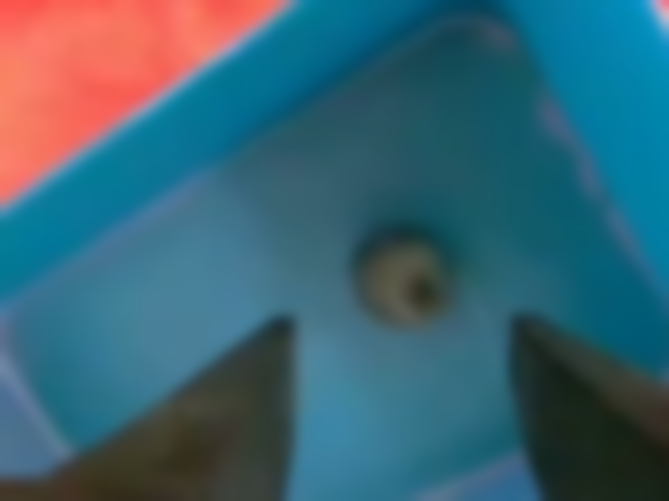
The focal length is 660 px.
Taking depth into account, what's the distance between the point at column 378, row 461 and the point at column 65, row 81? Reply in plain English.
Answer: Straight-line distance, the point at column 378, row 461 to the point at column 65, row 81: 13.2 cm.
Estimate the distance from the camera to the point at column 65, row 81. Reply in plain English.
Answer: The point at column 65, row 81 has a depth from the camera of 17.2 cm.
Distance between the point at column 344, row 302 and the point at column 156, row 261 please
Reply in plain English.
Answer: In the real scene, the point at column 344, row 302 and the point at column 156, row 261 are separated by 5.3 cm, point to point.
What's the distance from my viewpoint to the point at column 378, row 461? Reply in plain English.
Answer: The camera is separated from the point at column 378, row 461 by 18.1 cm.
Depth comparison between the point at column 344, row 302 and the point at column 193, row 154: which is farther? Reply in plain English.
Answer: From the camera's viewpoint, the farther of the point at column 344, row 302 and the point at column 193, row 154 is the point at column 344, row 302.
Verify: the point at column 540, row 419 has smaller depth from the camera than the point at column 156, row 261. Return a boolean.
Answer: true
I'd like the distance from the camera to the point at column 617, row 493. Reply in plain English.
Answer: The camera depth at the point at column 617, row 493 is 7.1 cm.
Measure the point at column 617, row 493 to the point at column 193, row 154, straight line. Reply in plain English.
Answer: distance from the point at column 617, row 493 to the point at column 193, row 154 is roughly 11.1 cm
